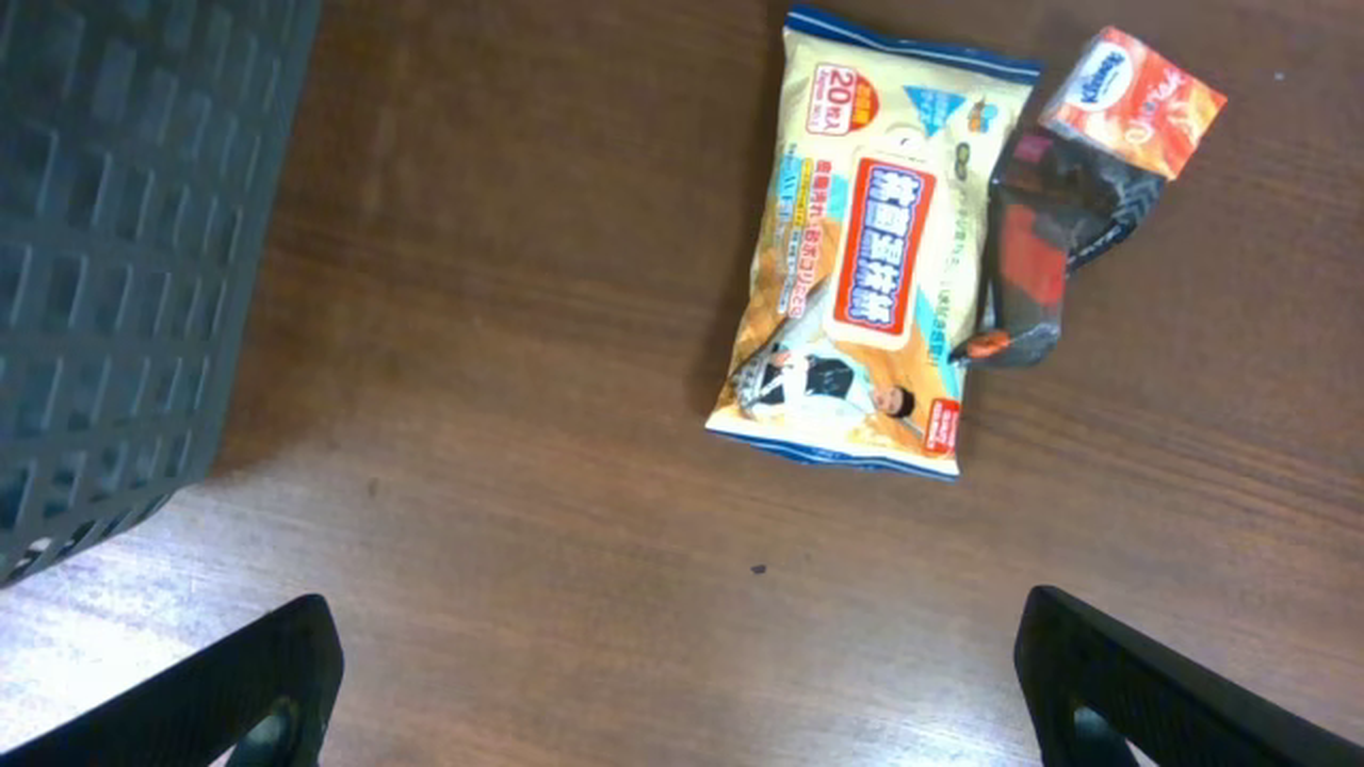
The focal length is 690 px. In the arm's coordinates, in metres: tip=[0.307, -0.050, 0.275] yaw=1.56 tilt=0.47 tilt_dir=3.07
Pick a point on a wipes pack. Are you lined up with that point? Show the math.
Wipes pack: pixel (864, 265)
Spot straight below the gripper: (665, 451)
Error right in the picture ≈ 0.098 m
Error up in the picture ≈ 0.098 m
Picture right, in the arm's axes = (cos(yaw), sin(yaw)) = (cos(1.56), sin(1.56)) = (0.011, 1.000)
Picture up, in the arm's axes = (-sin(yaw), cos(yaw)) = (-1.000, 0.011)
Move = error right × picture right + error up × picture up = 0.098 × (0.011, 1.000) + 0.098 × (-1.000, 0.011) = (-0.097, 0.099) m
Goal = tip + move = (0.307, -0.050) + (-0.097, 0.099) = (0.210, 0.049) m
Distance to move = √((-0.097)² + 0.099²) = 0.139 m
Lined up (within 0.02 m)? 0.139 ≥ 0.02, so no
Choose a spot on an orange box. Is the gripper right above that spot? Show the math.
Orange box: pixel (1151, 96)
Spot straight below the gripper: (665, 451)
Error right in the picture ≈ 0.251 m
Error up in the picture ≈ 0.190 m
Picture right, in the arm's axes = (cos(yaw), sin(yaw)) = (cos(1.56), sin(1.56)) = (0.011, 1.000)
Picture up, in the arm's axes = (-sin(yaw), cos(yaw)) = (-1.000, 0.011)
Move = error right × picture right + error up × picture up = 0.251 × (0.011, 1.000) + 0.190 × (-1.000, 0.011) = (-0.187, 0.253) m
Goal = tip + move = (0.307, -0.050) + (-0.187, 0.253) = (0.120, 0.203) m
Distance to move = √((-0.187)² + 0.253²) = 0.315 m
Lined up (within 0.02 m)? 0.315 ≥ 0.02, so no
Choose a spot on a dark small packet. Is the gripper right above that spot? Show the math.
Dark small packet: pixel (1045, 256)
Spot straight below the gripper: (665, 451)
Error right in the picture ≈ 0.195 m
Error up in the picture ≈ 0.105 m
Picture right, in the arm's axes = (cos(yaw), sin(yaw)) = (cos(1.56), sin(1.56)) = (0.011, 1.000)
Picture up, in the arm's axes = (-sin(yaw), cos(yaw)) = (-1.000, 0.011)
Move = error right × picture right + error up × picture up = 0.195 × (0.011, 1.000) + 0.105 × (-1.000, 0.011) = (-0.103, 0.196) m
Goal = tip + move = (0.307, -0.050) + (-0.103, 0.196) = (0.204, 0.146) m
Distance to move = √((-0.103)² + 0.196²) = 0.221 m
Lined up (within 0.02 m)? 0.221 ≥ 0.02, so no
